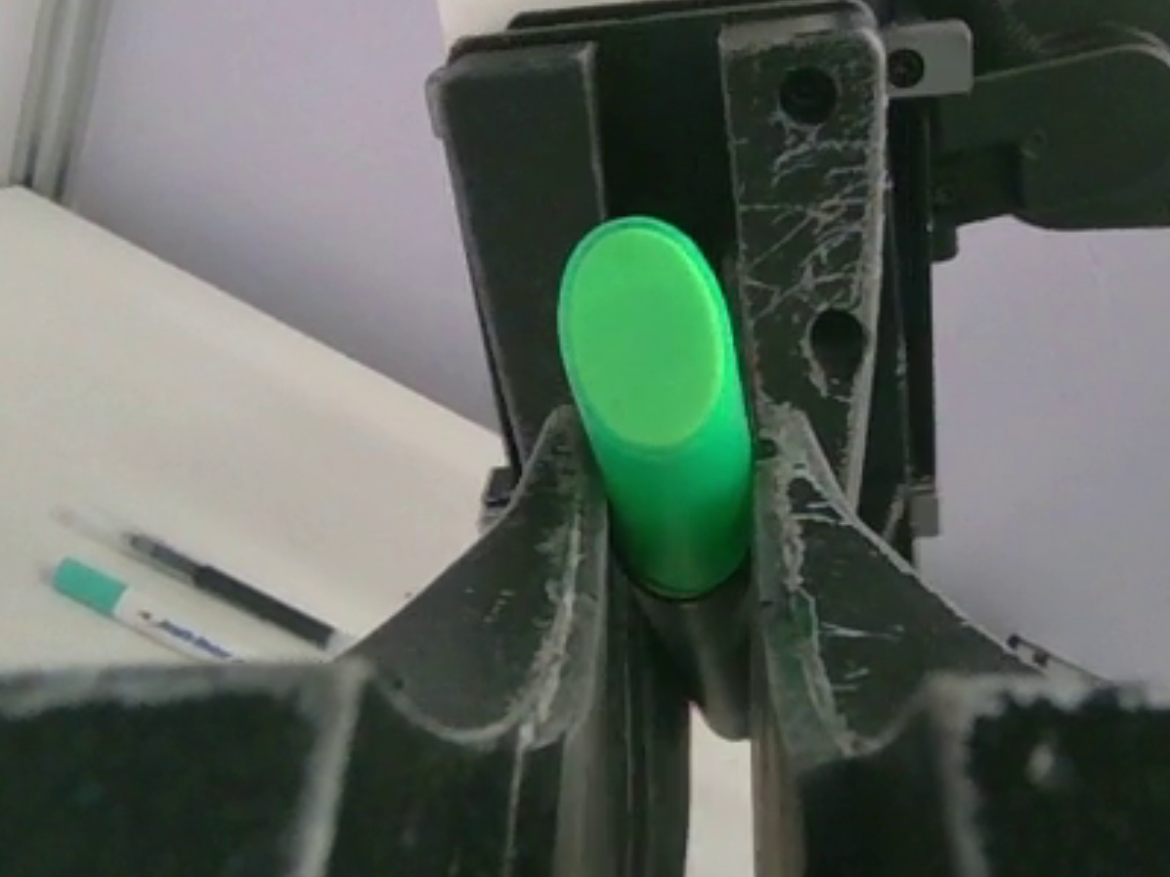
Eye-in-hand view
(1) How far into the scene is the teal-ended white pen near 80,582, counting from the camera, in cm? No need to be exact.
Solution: 51 centimeters
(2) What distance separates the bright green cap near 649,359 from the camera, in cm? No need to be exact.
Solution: 11 centimeters
